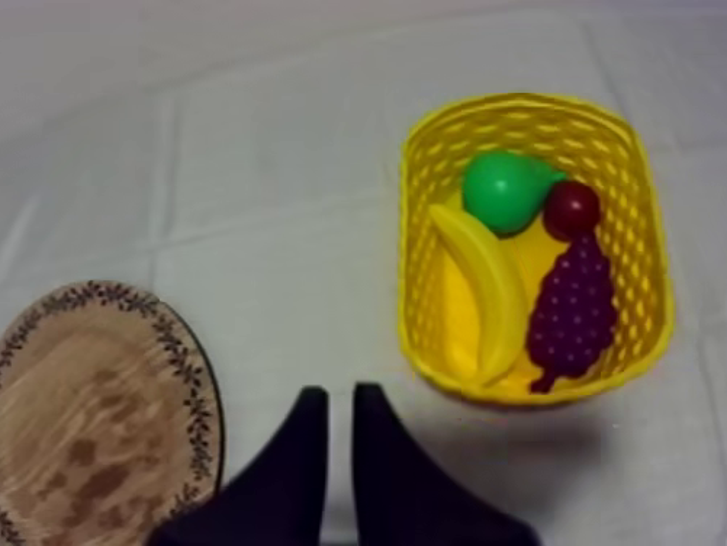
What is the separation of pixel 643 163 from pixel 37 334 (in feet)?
1.87

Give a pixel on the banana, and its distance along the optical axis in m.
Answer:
[482, 291], 0.435 m

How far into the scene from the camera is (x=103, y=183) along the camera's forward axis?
22.28 inches

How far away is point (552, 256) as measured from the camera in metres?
0.45

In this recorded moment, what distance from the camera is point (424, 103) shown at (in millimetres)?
531

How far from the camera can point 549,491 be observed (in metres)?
0.38

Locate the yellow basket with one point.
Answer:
(417,218)

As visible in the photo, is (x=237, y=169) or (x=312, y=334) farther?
(x=237, y=169)

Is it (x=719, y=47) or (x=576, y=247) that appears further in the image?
(x=719, y=47)

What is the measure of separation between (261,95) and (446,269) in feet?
0.91

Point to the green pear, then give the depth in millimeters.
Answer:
[505,189], 422 millimeters

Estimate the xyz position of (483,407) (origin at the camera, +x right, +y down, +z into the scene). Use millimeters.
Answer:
(92, 103, 417)

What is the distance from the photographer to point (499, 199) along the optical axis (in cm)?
42.3

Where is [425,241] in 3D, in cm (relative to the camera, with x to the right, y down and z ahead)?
(4.7, -2.4, 42.5)

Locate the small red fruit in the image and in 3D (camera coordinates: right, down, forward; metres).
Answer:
[571,211], at (0.164, -0.049, 0.425)

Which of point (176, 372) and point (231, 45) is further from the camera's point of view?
point (231, 45)

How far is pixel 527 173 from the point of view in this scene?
42.6 cm

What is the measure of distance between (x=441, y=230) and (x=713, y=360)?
0.25 metres

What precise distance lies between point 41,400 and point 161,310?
0.17 m

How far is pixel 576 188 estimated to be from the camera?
423mm

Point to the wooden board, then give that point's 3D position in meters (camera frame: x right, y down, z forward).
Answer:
[90,416], at (-0.253, 0.132, 0.468)

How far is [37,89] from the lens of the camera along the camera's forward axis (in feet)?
1.88
